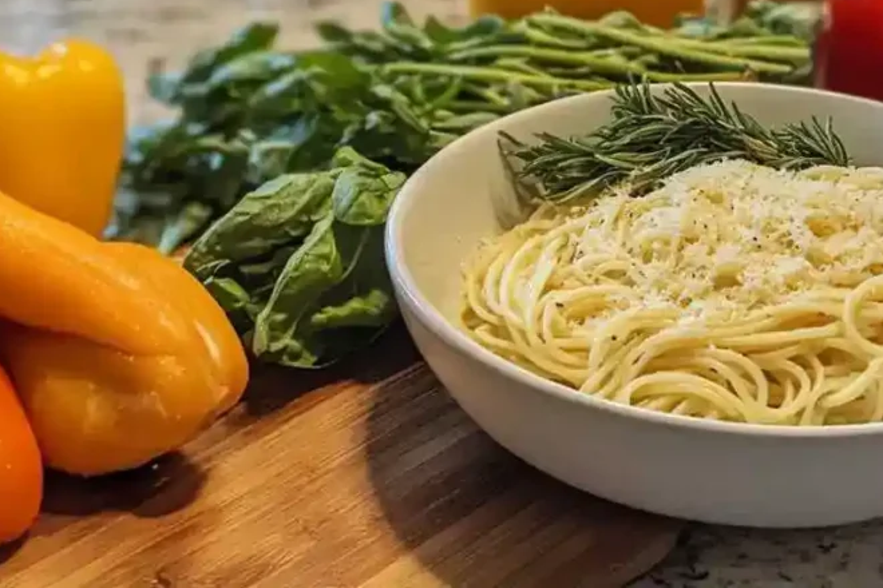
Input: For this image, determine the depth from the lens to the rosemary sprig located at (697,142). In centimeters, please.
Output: Roughly 63.6 centimeters.
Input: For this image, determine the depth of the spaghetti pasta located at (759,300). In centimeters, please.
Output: Roughly 57.2 centimeters.
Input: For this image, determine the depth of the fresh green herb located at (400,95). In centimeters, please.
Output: Roughly 66.6 centimeters.
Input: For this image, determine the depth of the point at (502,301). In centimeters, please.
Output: Roughly 59.5 centimeters.
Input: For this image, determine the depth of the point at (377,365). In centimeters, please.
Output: Roughly 62.1 centimeters.
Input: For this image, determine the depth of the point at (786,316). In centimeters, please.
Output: Roughly 56.8 centimeters.
